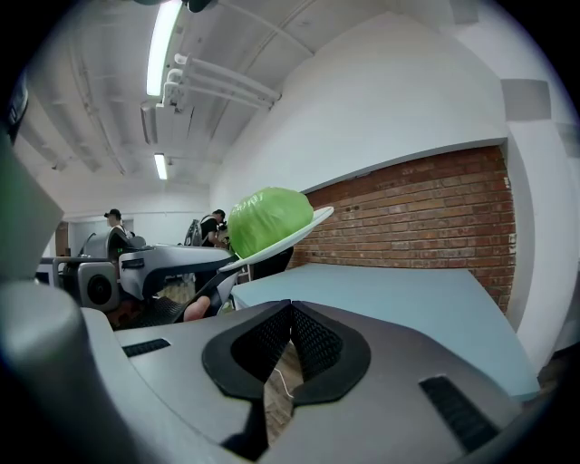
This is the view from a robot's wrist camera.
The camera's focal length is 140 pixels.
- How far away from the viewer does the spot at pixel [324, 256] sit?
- Roughly 1.16 m from the viewpoint.
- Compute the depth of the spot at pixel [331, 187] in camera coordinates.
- Approximately 1.08 m.
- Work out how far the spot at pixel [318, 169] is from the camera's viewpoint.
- Roughly 1.00 m from the viewpoint.
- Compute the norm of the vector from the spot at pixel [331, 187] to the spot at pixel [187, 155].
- Around 3.46 m, point to point.
